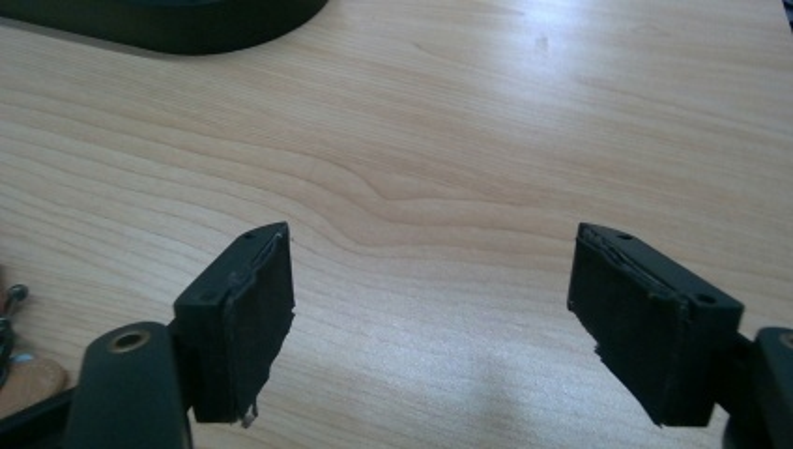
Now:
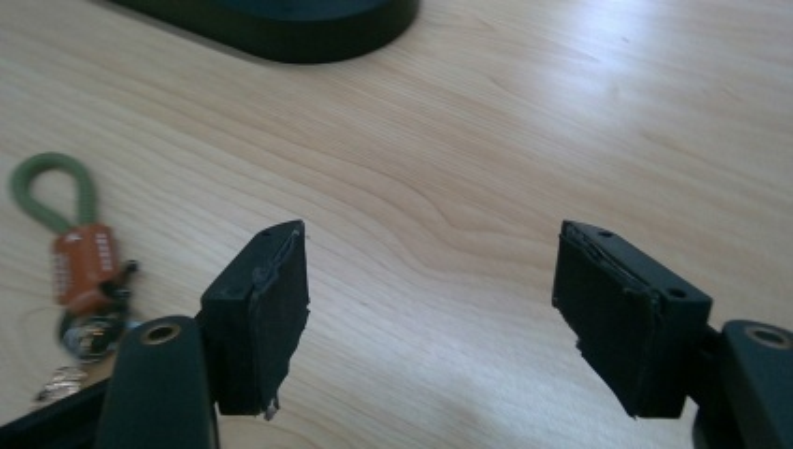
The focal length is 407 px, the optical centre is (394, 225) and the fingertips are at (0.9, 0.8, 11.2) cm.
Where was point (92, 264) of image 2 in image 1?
out of view
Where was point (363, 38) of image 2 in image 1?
[274, 19]
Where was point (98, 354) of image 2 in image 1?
out of view
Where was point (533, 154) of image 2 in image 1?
[465, 113]
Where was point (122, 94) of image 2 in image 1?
[7, 108]
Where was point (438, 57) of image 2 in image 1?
[357, 29]
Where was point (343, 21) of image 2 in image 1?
[246, 1]
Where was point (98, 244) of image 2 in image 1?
out of view
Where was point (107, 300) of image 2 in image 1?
out of view
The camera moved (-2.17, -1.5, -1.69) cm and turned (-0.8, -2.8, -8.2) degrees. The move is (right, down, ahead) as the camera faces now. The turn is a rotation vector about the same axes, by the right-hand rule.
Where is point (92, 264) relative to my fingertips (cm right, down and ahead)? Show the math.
Match in image 1: out of view, so can't triangulate
Estimated depth ≈ 16.8 cm
Right of the camera = (x - centre x) × depth / focal length = (92 - 394) × 16.8 / 407 = -12.5 cm
Down from the camera = (y - centre y) × depth / focal length = (264 - 225) × 16.8 / 407 = 1.6 cm
From the fingertips = (right, down, depth) - fingertips = (-12.5, 1.6, 16.8) - (0.9, 0.8, 11.2) = (-13.4, 0.8, 5.6) cm
Between the fingers? no
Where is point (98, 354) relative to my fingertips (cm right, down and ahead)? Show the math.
Match in image 1: out of view, so can't triangulate
Estimated depth ≈ 15.5 cm
Right of the camera ≈ -11.4 cm
Down from the camera ≈ 5.0 cm
From the fingertips = (right, down, depth) - fingertips = (-11.4, 5.0, 15.5) - (0.9, 0.8, 11.2) = (-12.3, 4.2, 4.3) cm
Between the fingers? no
